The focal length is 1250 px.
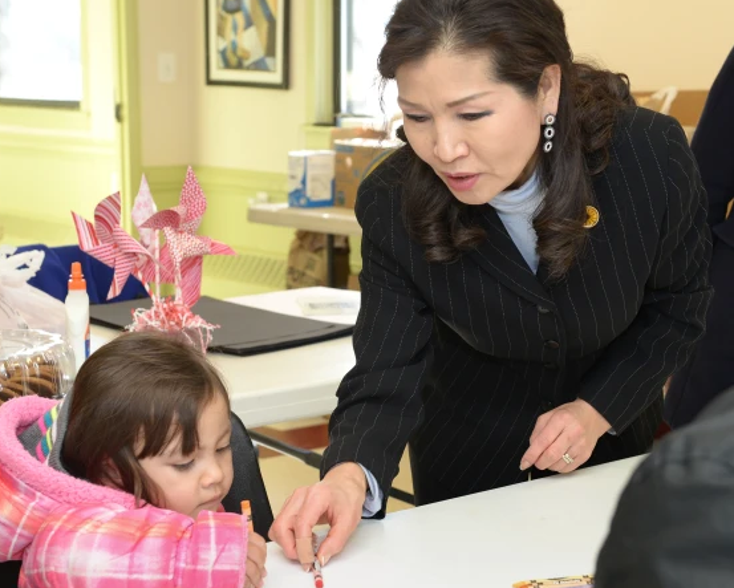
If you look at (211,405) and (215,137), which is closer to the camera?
(211,405)

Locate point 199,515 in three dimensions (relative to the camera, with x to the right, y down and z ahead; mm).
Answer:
(-180, 238, 1342)

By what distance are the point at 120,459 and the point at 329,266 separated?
3344 mm

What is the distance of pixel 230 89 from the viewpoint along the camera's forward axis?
596 cm

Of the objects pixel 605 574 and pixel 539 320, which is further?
pixel 539 320

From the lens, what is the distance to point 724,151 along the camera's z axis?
2.23 m

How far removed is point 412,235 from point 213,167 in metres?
4.59

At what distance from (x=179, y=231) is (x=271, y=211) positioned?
8.54ft

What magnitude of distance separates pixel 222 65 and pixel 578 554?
191 inches

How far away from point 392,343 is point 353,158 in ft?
10.0

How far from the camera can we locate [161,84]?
19.9 feet

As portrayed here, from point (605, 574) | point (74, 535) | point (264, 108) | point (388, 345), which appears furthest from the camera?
point (264, 108)

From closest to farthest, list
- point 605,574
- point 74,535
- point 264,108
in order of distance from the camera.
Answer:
point 605,574, point 74,535, point 264,108

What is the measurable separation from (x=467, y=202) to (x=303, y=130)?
4.17 meters

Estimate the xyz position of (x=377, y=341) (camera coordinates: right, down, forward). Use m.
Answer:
(0.01, 0.06, 1.61)

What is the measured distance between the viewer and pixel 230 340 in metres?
2.43

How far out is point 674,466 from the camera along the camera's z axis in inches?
14.3

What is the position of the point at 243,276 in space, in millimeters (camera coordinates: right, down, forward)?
(-598, -84, 6050)

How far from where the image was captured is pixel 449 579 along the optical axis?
1329mm

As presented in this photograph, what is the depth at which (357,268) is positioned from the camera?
5364 mm

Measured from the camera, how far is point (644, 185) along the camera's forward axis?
5.30 feet

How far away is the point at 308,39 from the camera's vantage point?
5.54 meters
